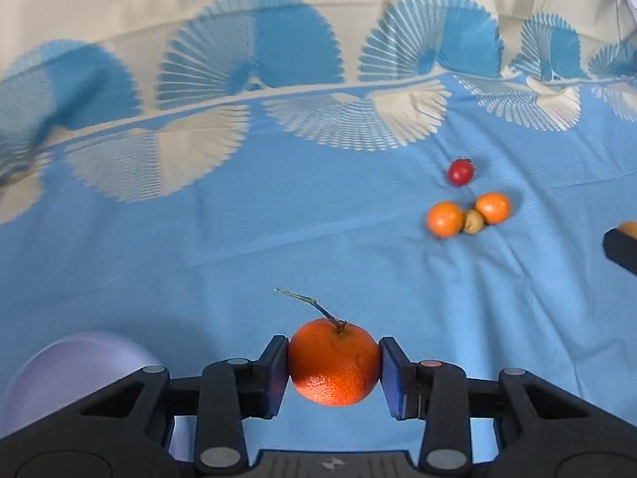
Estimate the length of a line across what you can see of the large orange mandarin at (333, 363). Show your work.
Physical size ≈ 3.0 cm
Endpoints: (323, 405), (343, 322)
Apparent size = √((343 - 323)² + (405 - 322)²) = 85 px
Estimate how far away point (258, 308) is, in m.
0.33
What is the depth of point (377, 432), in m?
0.27
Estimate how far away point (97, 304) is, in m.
0.32
